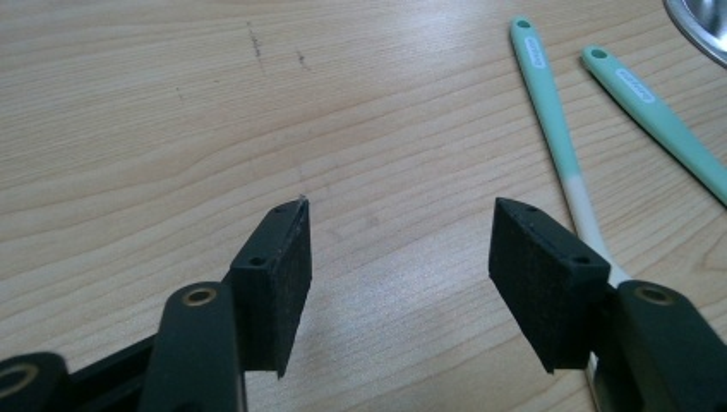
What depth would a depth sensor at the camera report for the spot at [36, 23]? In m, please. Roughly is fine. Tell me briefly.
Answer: Looks like 0.20 m.
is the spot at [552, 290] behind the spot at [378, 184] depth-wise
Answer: No.
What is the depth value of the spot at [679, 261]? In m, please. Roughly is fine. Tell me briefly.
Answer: Close to 0.15 m.
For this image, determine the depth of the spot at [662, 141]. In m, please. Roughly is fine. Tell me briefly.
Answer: It's 0.17 m away.
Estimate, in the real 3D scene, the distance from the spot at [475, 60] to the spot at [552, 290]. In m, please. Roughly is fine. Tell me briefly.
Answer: About 0.16 m apart.
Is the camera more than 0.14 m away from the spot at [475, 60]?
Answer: Yes.
